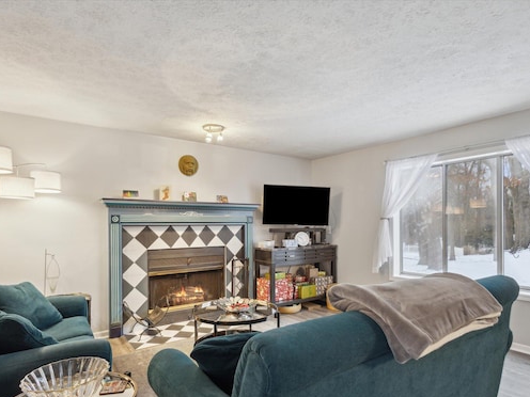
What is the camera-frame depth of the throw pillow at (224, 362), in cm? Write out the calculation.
Opposite edges: (256, 331), (227, 394)
True size across the line of sight ≈ 28.5 cm
Apparent size = √((256 - 227)² + (394 - 331)²) = 69 px
Focal length ≈ 330 px
Depth = focal length × true size / apparent size = 330 × 28.5 / 69 = 136.3 cm
